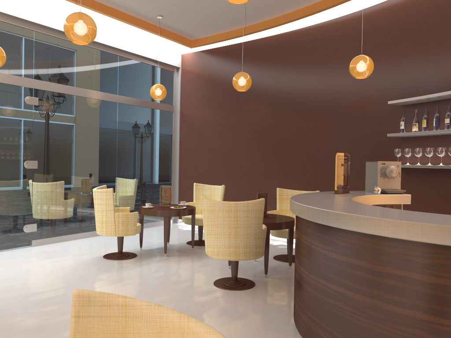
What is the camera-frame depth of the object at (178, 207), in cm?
596.4
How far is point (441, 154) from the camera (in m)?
4.713
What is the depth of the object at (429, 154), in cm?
492.5
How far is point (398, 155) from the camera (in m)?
5.301
